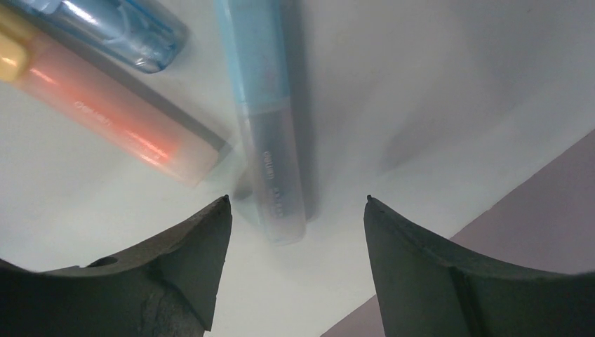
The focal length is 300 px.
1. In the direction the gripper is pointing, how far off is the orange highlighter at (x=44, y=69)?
Looks like 0.5 inches.
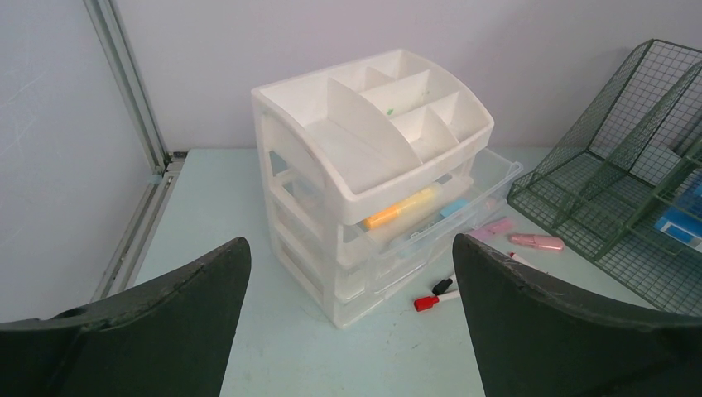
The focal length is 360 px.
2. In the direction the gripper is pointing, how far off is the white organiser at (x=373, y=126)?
Looks like 9.0 inches.
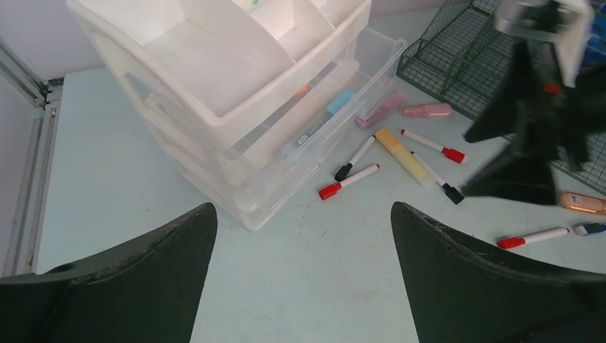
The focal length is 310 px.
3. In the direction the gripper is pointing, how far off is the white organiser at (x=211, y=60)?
Looks like 7.6 inches.
